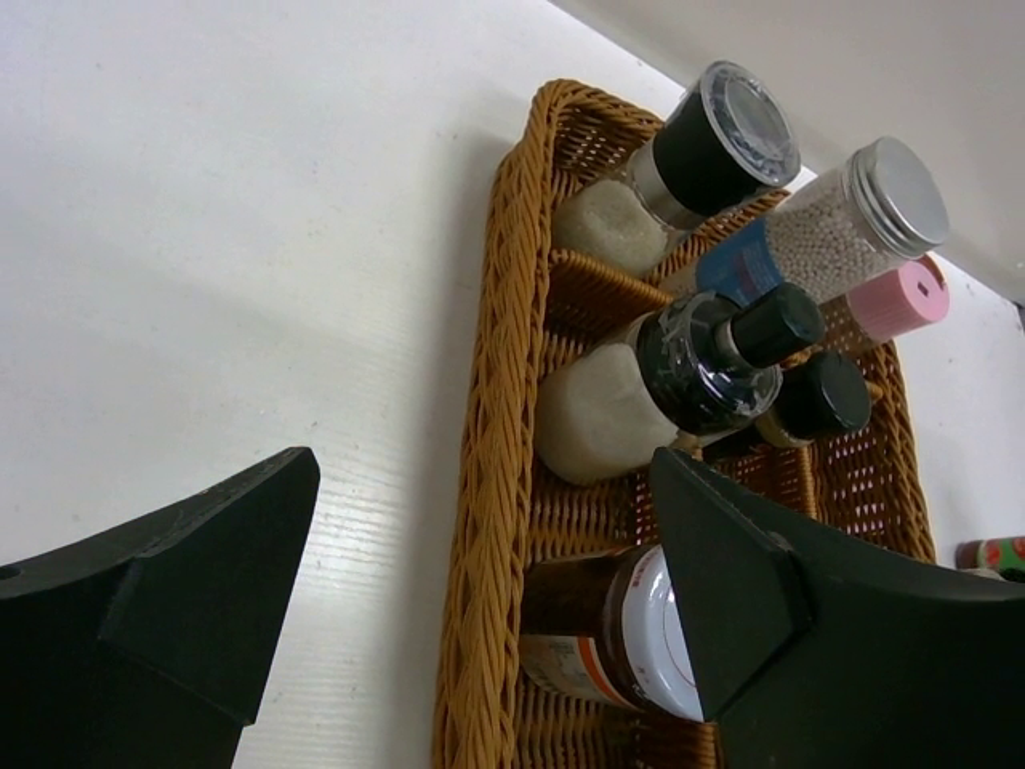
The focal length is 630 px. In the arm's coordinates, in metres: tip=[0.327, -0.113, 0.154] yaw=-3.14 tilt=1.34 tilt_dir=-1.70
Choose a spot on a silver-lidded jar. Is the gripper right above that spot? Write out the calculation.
Silver-lidded jar: at (873, 201)
Where the gripper would land: (320, 552)
Error right in the image: about 0.186 m
Error up in the image: about 0.148 m
Image right, in the arm's axes = (cos(yaw), sin(yaw)) = (cos(-3.14), sin(-3.14)) = (-1.000, -0.002)
Image up, in the arm's axes = (-sin(yaw), cos(yaw)) = (0.002, -1.000)
Move = error right * image right + error up * image up = 0.186 * (-1.000, -0.002) + 0.148 * (0.002, -1.000) = (-0.186, -0.148) m
Goal = tip + move = (0.327, -0.113) + (-0.186, -0.148) = (0.141, -0.261) m
Length of the move = sqrt((-0.186)^2 + (-0.148)^2) = 0.238 m
Lined up (within 0.02 m)? 0.238 >= 0.02, so no
